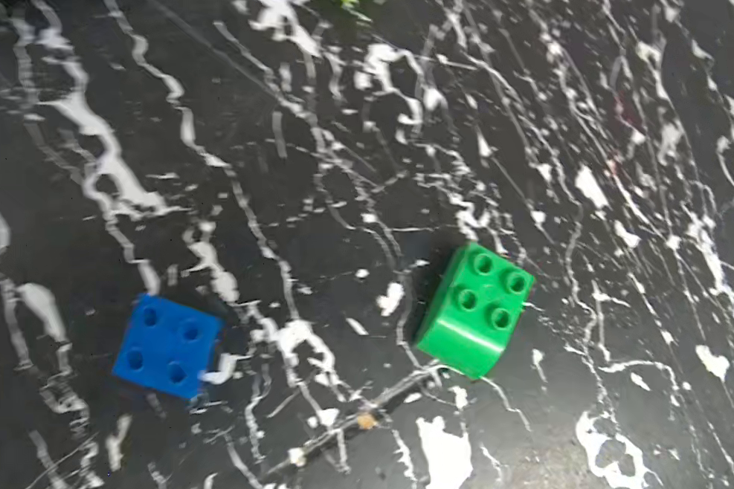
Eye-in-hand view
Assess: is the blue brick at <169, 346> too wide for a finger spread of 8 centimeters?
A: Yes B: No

B

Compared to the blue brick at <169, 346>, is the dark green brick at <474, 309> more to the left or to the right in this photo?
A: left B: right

B

